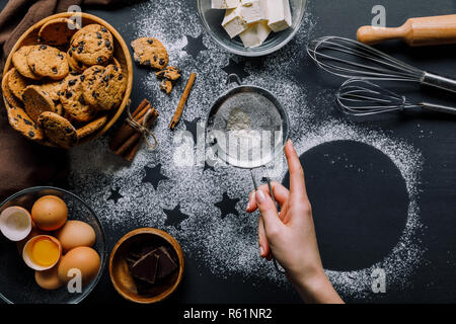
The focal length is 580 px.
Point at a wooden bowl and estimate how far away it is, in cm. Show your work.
Pixel: (124, 269)
Edge pixels: (137, 302), (149, 228)
Size in the image = √((149 - 137)² + (302 - 228)²) = 75 px
Real size ≈ 9.7 cm
Distance from the camera = focal length × real size / size in the image = 580 × 9.7 / 75 = 75.0 cm
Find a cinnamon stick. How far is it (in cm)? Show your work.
Pixel: (131, 134)
Edge pixels: (118, 154), (150, 104)
Size in the image = √((150 - 118)² + (154 - 104)²) = 59 px
Real size ≈ 8.0 cm
Distance from the camera = focal length × real size / size in the image = 580 × 8.0 / 59 = 78.6 cm
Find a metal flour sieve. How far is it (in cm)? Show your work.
Pixel: (248, 129)
Edge pixels: (232, 74), (281, 272)
Size in the image = √((281 - 232)² + (272 - 74)²) = 204 px
Real size ≈ 27.5 cm
Distance from the camera = focal length × real size / size in the image = 580 × 27.5 / 204 = 78.2 cm
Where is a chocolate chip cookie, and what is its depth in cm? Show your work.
Pixel: (75, 100)
Edge pixels: (68, 78), (82, 120)
Size in the image = √((82 - 68)² + (120 - 78)²) = 44 px
Real size ≈ 5.6 cm
Distance from the camera = focal length × real size / size in the image = 580 × 5.6 / 44 = 73.8 cm
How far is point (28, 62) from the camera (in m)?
0.717
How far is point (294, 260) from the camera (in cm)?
68.4
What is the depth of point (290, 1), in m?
0.775
